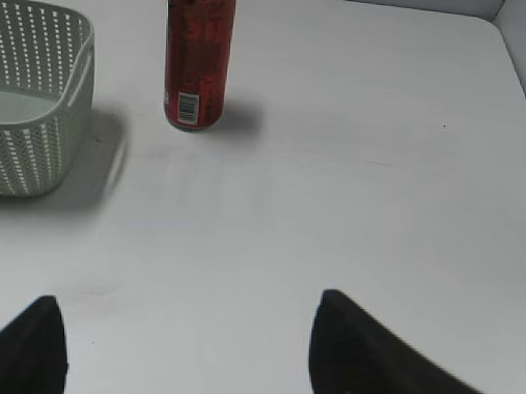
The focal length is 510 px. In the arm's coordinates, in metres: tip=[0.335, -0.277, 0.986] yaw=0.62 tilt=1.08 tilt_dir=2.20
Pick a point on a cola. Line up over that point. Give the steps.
Cola: at (198, 65)
Spot straight below the gripper: below the picture
Offset right in the picture ≈ 0.011 m
Offset up in the picture ≈ 0.303 m
Picture right, in the arm's axes = (cos(yaw), sin(yaw)) = (cos(0.62), sin(0.62)) = (0.814, 0.581)
Picture up, in the arm's axes = (-sin(yaw), cos(yaw)) = (-0.581, 0.814)
Move = offset right × picture right + offset up × picture up = 0.011 × (0.814, 0.581) + 0.303 × (-0.581, 0.814) = (-0.167, 0.253) m
New position = tip + move = (0.335, -0.277) + (-0.167, 0.253) = (0.168, -0.024) m
Distance to move = √((-0.167)² + 0.253²) = 0.303 m
Lined up to begin with (within 0.02 m)? 0.303 ≥ 0.02, so no
